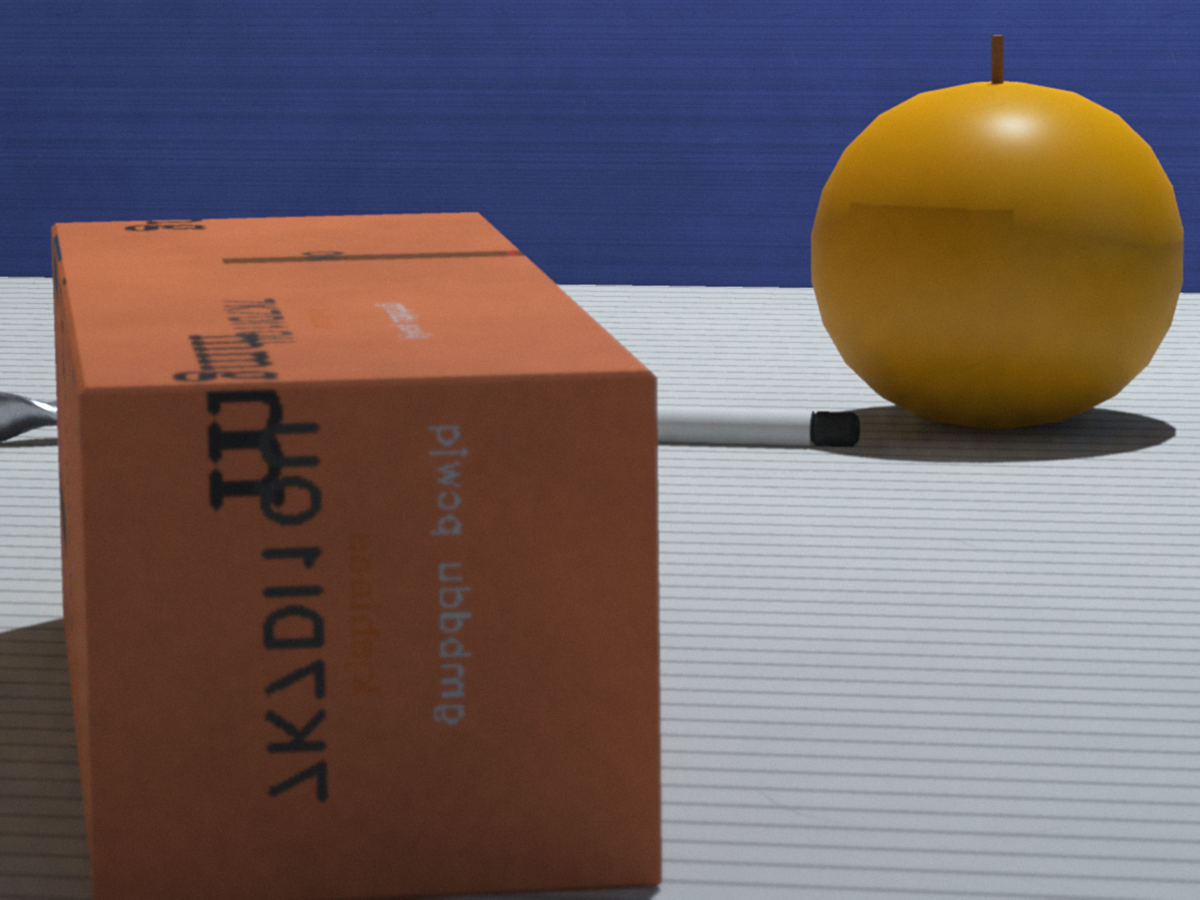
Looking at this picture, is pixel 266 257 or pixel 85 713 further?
pixel 266 257

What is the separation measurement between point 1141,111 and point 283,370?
987mm

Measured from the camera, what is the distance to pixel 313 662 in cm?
57.1

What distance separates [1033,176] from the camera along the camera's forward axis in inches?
36.52

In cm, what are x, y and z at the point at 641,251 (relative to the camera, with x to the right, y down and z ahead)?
(1.4, -6.9, 157.5)

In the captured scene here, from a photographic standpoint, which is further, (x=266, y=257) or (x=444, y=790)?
(x=266, y=257)

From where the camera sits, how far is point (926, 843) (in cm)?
60.5

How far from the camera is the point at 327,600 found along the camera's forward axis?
570mm

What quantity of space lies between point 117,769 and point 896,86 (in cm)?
100.4

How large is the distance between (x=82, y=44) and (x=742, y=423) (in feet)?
2.33

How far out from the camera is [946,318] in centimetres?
93.0

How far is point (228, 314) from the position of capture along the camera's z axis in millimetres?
633

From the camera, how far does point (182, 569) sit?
567mm

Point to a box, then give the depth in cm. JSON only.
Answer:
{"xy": [353, 564], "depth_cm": 57.0}

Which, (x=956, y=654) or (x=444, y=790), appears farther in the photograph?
(x=956, y=654)

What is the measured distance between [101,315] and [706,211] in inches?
37.10

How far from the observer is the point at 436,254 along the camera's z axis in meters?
0.70

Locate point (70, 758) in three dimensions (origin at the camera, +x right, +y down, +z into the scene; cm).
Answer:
(-7.7, 4.5, 66.1)
